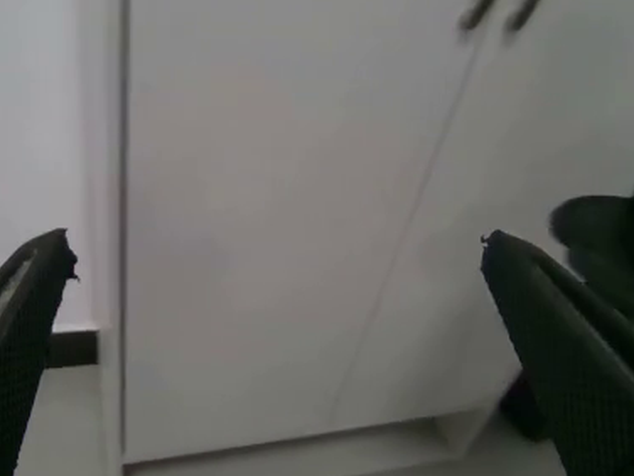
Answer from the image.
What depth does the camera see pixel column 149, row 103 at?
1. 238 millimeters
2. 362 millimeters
2.
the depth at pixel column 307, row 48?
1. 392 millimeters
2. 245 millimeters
1.
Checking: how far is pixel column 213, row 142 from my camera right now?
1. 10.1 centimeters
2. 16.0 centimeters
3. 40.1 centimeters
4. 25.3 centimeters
3.
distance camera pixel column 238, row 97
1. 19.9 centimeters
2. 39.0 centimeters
2.
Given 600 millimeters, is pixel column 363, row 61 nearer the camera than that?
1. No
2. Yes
2.
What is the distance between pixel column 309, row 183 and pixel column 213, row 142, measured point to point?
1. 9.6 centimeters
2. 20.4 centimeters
1.
